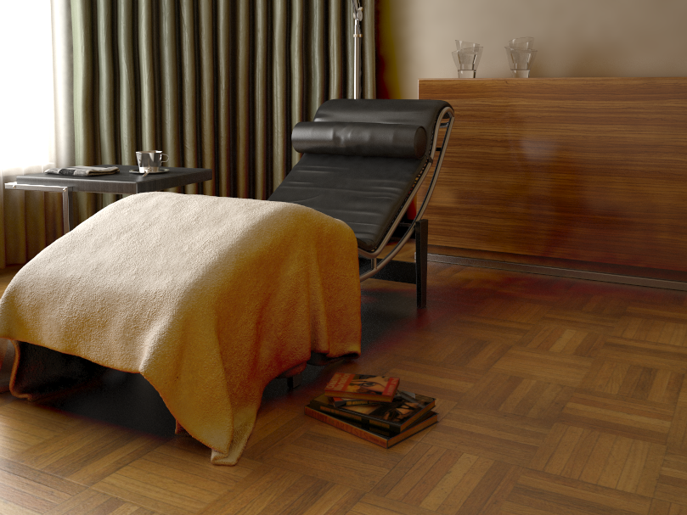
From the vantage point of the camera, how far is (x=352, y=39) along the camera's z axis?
3833 millimetres

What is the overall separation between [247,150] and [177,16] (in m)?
0.76

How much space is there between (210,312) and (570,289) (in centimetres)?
189

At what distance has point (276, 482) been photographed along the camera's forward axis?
5.46 ft

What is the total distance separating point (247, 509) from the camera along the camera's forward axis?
156cm

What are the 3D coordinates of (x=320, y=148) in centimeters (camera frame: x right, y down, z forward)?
(-9, -44, 303)

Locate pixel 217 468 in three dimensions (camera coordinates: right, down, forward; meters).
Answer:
(-0.27, 0.46, 1.72)

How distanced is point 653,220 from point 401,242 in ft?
3.86

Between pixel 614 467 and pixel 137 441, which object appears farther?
pixel 137 441

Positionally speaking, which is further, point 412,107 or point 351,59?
point 351,59

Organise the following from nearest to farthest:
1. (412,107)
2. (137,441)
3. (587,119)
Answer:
(137,441), (412,107), (587,119)

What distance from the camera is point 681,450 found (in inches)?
70.6

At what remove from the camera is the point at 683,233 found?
3116 mm

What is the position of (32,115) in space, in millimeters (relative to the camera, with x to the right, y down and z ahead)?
(-1436, -655, 3445)

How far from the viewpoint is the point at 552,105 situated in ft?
10.7

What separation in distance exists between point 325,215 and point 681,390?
1.12 metres

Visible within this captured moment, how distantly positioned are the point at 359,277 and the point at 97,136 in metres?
1.85

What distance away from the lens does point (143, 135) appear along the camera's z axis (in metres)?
3.65

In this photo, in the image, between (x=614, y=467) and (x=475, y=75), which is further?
(x=475, y=75)

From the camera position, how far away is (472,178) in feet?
11.5

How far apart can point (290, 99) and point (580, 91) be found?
150 cm

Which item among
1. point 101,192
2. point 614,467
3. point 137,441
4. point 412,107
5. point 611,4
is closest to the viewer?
point 614,467

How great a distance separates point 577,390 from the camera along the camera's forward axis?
214 cm
